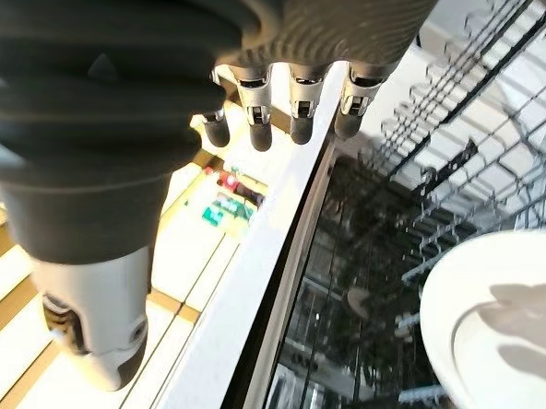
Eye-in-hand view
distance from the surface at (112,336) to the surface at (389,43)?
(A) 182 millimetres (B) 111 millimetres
B
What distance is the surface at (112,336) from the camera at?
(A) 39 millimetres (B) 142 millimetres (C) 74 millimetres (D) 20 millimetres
C
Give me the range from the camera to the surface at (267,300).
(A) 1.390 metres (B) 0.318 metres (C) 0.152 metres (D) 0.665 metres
B
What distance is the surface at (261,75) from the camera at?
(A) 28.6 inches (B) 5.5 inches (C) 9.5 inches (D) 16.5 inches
B
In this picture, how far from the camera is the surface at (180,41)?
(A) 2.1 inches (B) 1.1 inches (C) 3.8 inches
A
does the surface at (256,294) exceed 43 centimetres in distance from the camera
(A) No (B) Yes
A
